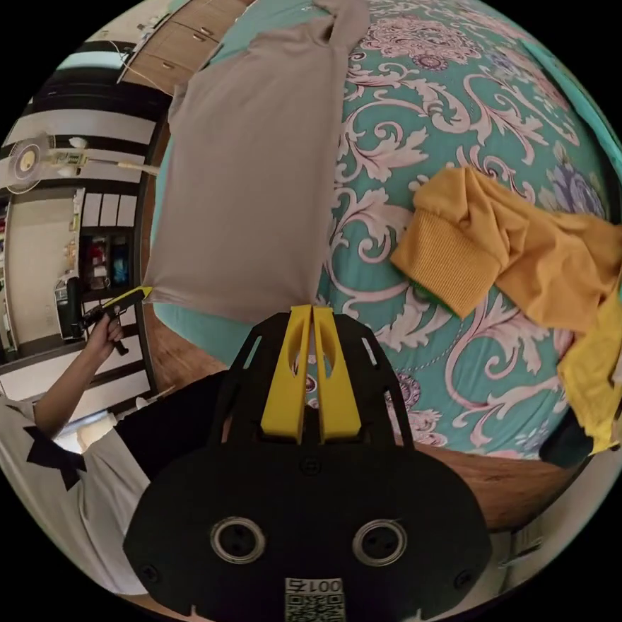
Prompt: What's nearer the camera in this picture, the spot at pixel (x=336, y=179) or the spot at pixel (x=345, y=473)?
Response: The spot at pixel (x=345, y=473)

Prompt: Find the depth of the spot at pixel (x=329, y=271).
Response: 165 mm

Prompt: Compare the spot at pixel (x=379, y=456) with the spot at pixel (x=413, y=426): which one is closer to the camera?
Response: The spot at pixel (x=379, y=456)

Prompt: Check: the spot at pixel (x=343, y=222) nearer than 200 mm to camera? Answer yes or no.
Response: Yes

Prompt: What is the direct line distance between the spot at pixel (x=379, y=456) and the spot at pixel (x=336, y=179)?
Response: 184 mm

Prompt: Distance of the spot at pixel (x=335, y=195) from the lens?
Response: 150 mm

